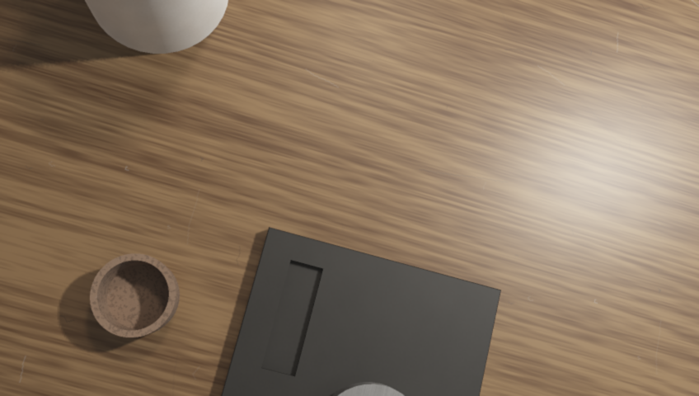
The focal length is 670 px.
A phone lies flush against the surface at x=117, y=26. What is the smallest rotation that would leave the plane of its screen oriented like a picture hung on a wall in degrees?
0°
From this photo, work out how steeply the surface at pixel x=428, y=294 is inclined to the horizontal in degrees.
0°
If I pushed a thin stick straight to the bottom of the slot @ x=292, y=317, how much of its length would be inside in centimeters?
0.3 cm
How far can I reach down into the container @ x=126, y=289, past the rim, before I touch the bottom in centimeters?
1.8 cm
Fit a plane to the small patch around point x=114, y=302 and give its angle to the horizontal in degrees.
0°
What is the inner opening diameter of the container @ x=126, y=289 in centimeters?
3.2 cm
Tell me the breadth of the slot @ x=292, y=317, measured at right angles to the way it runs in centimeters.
1.7 cm
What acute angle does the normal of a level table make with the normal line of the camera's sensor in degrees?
13°
